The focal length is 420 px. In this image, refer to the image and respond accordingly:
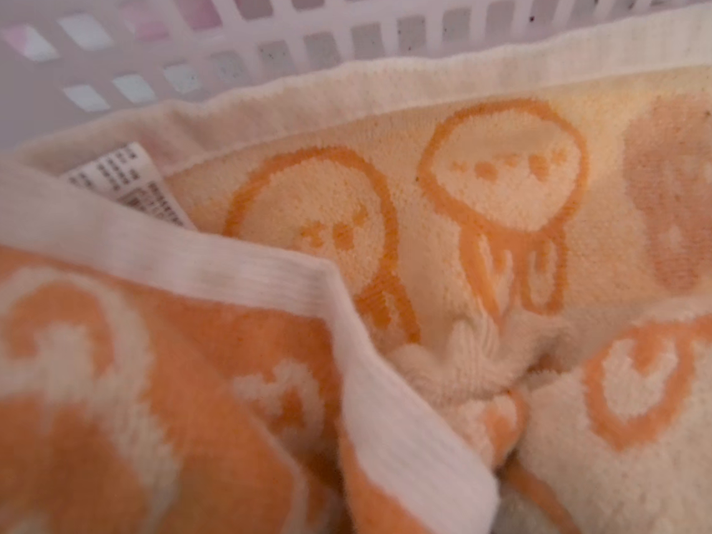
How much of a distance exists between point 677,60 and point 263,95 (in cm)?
10.9

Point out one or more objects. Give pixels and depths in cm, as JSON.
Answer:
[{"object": "orange towel", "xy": [546, 205], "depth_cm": 10.3}]

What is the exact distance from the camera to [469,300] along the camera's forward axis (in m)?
0.10

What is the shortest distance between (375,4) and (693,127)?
3.53 inches

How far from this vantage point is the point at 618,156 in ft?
0.33

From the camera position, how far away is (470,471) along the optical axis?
0.07 metres

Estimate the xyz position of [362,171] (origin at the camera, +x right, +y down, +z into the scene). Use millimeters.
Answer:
(3, -24, 111)

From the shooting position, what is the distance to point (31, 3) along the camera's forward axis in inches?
3.27

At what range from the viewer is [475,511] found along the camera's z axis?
6.8 centimetres

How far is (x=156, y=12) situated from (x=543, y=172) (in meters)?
0.09

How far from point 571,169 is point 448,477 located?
78 millimetres

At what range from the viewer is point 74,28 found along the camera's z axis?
0.09 m

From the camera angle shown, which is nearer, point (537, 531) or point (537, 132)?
point (537, 531)

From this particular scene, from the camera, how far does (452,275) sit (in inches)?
4.03

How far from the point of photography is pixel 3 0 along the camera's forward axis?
82 mm

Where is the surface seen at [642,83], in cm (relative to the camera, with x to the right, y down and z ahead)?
(7.8, -4.7, 10.1)
